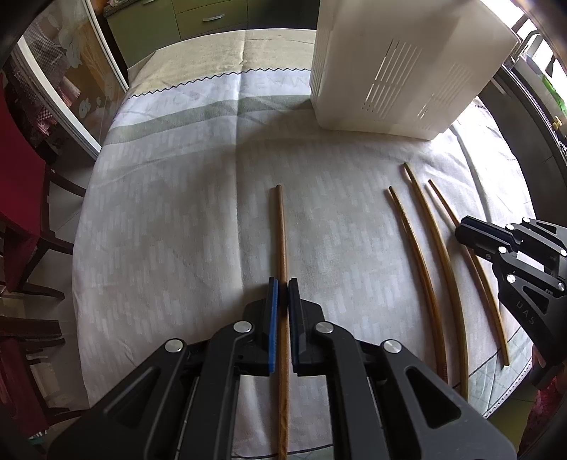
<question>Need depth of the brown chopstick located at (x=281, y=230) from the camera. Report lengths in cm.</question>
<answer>13.8 cm.</answer>
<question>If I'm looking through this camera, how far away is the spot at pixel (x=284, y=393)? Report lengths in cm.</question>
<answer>10.8 cm.</answer>
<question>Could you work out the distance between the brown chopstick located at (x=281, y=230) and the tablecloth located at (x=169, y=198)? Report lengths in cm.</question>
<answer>8.4 cm.</answer>
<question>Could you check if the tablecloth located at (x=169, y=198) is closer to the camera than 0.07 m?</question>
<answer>No.</answer>
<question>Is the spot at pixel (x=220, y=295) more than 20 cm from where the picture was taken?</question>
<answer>No.</answer>
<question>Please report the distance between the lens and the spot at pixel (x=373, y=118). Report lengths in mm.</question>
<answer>147 mm.</answer>
